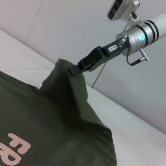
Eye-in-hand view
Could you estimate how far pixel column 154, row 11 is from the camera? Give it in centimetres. 77.8 cm
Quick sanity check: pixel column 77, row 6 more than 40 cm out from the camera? yes
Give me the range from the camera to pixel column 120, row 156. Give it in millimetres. 500 mm
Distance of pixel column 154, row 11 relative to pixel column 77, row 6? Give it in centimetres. 30.3 cm
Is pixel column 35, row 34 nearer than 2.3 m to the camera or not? yes
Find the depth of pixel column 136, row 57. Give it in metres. 0.820 m
